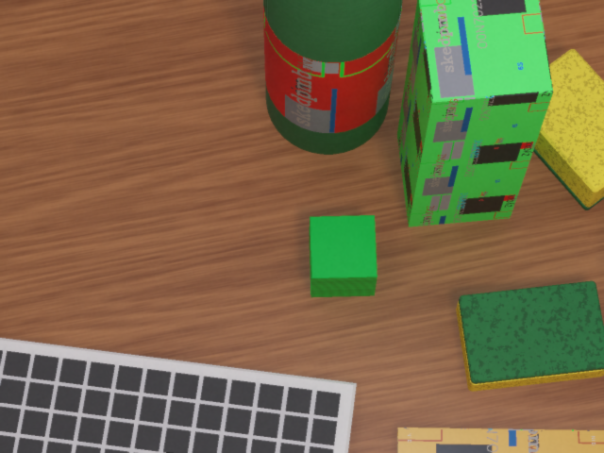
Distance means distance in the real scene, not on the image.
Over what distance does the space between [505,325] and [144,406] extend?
24.6 cm

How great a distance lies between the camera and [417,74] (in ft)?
3.661

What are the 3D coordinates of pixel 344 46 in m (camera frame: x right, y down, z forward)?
(0.026, -0.110, 1.110)

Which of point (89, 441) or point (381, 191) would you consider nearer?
point (89, 441)

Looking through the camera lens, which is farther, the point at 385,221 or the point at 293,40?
the point at 385,221

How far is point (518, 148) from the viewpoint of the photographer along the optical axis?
1.136 m

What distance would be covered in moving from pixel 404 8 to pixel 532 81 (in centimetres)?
27.6

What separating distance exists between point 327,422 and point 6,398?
0.699 feet

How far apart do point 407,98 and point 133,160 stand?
0.209 meters

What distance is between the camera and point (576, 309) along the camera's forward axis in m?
1.212

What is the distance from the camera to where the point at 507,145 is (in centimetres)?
113.0

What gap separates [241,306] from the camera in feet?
4.067

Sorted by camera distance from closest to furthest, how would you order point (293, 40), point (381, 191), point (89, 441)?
point (293, 40) < point (89, 441) < point (381, 191)

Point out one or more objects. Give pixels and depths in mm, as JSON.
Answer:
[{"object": "block", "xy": [343, 256], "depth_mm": 1206}]

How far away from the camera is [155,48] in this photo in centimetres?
130.3

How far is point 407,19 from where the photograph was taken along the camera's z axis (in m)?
1.313

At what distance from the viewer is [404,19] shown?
131.3 centimetres

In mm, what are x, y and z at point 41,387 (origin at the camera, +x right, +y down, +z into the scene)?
(-173, 107, 1202)
